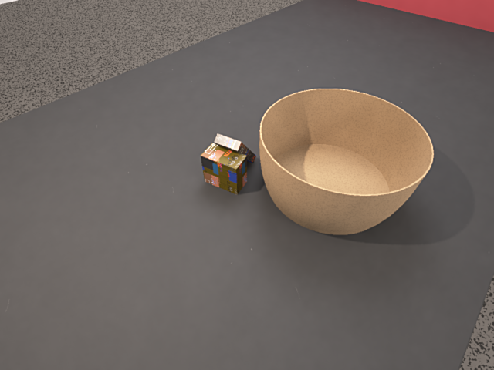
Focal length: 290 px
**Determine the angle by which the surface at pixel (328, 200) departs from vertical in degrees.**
1°

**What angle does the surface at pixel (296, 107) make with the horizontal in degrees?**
88°

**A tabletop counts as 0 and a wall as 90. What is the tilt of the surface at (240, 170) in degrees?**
89°

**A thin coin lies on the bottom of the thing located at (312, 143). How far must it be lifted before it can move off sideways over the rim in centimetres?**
12 cm

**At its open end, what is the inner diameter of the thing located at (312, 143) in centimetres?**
25 cm

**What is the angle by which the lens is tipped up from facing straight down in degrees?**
42°

